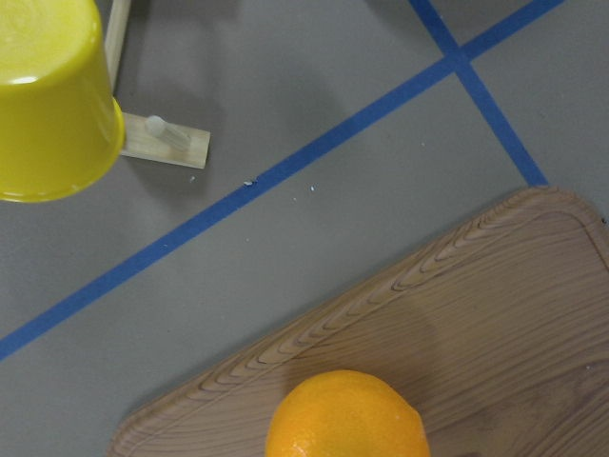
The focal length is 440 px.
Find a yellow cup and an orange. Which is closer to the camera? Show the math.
Yellow cup: pixel (62, 126), depth ≈ 16.0 cm
Orange: pixel (341, 413), depth ≈ 19.1 cm
Compare the depths: 16.0 < 19.1
Closer to the camera: yellow cup
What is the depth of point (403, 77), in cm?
24.8
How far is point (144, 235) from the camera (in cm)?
24.7
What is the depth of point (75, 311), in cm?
24.7
